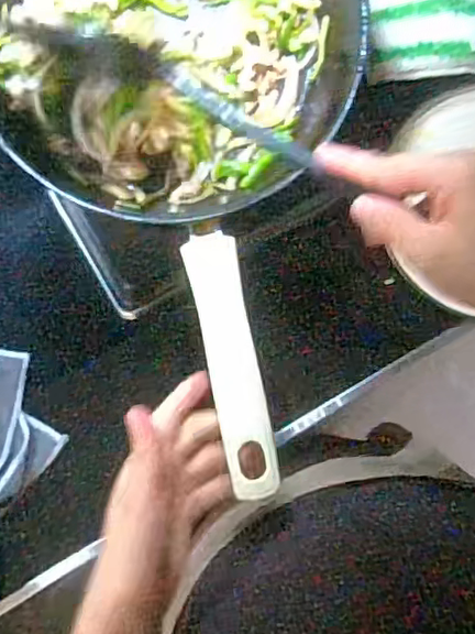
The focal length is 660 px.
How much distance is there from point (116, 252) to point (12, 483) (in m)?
0.201

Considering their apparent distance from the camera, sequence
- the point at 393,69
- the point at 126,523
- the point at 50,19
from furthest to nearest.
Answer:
the point at 393,69 > the point at 50,19 > the point at 126,523

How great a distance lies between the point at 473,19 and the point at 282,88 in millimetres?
187

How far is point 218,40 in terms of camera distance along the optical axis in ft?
1.575

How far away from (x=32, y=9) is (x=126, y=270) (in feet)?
0.670

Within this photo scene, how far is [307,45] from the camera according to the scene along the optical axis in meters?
0.481

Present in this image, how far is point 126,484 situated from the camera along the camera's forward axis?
40.1cm

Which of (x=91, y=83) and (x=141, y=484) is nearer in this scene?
(x=141, y=484)

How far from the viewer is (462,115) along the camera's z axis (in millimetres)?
553

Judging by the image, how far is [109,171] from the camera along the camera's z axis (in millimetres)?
467

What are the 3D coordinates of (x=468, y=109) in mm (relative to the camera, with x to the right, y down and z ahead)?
(194, -174, 552)

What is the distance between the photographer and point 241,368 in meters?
0.427

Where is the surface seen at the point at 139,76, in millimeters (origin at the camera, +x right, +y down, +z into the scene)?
(-69, -169, 459)

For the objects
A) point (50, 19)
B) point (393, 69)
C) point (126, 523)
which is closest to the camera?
point (126, 523)

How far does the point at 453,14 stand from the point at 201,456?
1.327ft

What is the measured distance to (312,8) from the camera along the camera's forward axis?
1.576 feet

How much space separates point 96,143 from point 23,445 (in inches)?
9.68

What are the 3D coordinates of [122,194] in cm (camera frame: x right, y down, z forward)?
(-8.2, -8.7, 46.6)

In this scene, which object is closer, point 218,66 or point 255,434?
point 255,434

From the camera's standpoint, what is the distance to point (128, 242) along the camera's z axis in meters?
0.540

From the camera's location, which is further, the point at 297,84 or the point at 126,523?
the point at 297,84

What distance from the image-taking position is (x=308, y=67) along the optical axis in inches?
18.99

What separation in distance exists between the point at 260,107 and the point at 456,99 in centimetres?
18.3
